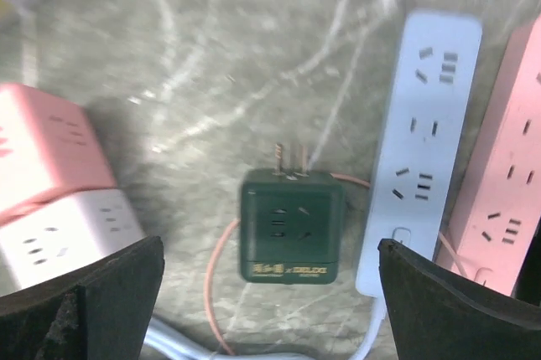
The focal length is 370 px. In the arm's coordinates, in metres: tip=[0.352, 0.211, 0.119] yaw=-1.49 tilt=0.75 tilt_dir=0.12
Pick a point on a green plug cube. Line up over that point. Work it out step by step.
Green plug cube: pixel (291, 224)
Spot straight below the gripper: (276, 223)
Gap right in the picture ≈ 0.008 m
Gap up in the picture ≈ -0.001 m
Picture right, in the arm's axes = (cos(yaw), sin(yaw)) = (cos(-1.49), sin(-1.49)) = (0.081, -0.997)
Picture up, in the arm's axes = (-sin(yaw), cos(yaw)) = (0.997, 0.081)
Move = gap right × picture right + gap up × picture up = 0.008 × (0.081, -0.997) + (-0.001) × (0.997, 0.081) = (0.000, -0.008) m
New position = tip + move = (0.352, 0.211) + (0.000, -0.008) = (0.352, 0.203) m
Length of the move = √(0.000² + (-0.008)²) = 0.008 m
Lined up before moving (within 0.02 m)? 0.008 < 0.02, so yes
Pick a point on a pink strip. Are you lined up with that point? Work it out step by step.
Pink strip: pixel (527, 142)
Spot straight below the gripper: (276, 223)
Gap right in the picture ≈ 0.150 m
Gap up in the picture ≈ 0.043 m
Picture right, in the arm's axes = (cos(yaw), sin(yaw)) = (cos(-1.49), sin(-1.49)) = (0.081, -0.997)
Picture up, in the arm's axes = (-sin(yaw), cos(yaw)) = (0.997, 0.081)
Move = gap right × picture right + gap up × picture up = 0.150 × (0.081, -0.997) + 0.043 × (0.997, 0.081) = (0.055, -0.146) m
New position = tip + move = (0.352, 0.211) + (0.055, -0.146) = (0.407, 0.065) m
Length of the move = √(0.055² + (-0.146)²) = 0.156 m
Lined up (within 0.02 m)? 0.156 ≥ 0.02, so no
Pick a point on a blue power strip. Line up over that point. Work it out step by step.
Blue power strip: pixel (419, 142)
Spot straight below the gripper: (276, 223)
Gap right in the picture ≈ 0.084 m
Gap up in the picture ≈ 0.043 m
Picture right, in the arm's axes = (cos(yaw), sin(yaw)) = (cos(-1.49), sin(-1.49)) = (0.081, -0.997)
Picture up, in the arm's axes = (-sin(yaw), cos(yaw)) = (0.997, 0.081)
Move = gap right × picture right + gap up × picture up = 0.084 × (0.081, -0.997) + 0.043 × (0.997, 0.081) = (0.050, -0.080) m
New position = tip + move = (0.352, 0.211) + (0.050, -0.080) = (0.402, 0.131) m
Length of the move = √(0.050² + (-0.080)²) = 0.094 m
Lined up before moving (within 0.02 m)? 0.094 ≥ 0.02, so no
